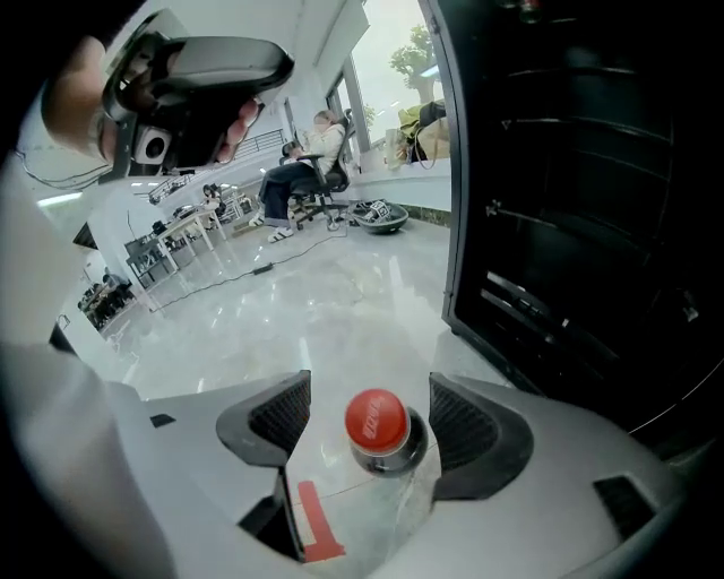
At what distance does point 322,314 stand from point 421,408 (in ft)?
1.20

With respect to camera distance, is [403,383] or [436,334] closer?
[403,383]

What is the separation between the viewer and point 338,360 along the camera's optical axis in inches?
14.48

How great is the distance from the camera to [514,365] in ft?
0.70

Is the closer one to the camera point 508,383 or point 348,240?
point 508,383

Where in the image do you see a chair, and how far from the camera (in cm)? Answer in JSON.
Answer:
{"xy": [328, 180], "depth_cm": 137.8}

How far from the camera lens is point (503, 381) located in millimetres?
246

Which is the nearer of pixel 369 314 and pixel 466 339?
pixel 466 339

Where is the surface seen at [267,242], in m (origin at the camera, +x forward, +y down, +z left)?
(1.521, -0.449, 0.954)

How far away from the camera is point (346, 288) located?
601mm

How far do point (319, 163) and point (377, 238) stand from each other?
0.98m

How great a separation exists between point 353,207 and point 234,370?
113.5cm

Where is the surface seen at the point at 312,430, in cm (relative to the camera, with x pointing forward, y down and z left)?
(24.7, 25.5, 9.3)

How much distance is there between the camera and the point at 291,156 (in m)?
1.90

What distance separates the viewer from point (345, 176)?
145.5cm

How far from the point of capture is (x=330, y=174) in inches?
53.96

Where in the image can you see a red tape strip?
(315, 523)

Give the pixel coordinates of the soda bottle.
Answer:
[377,422]

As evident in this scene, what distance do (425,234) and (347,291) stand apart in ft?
1.96

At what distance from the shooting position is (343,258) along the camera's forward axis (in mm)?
828
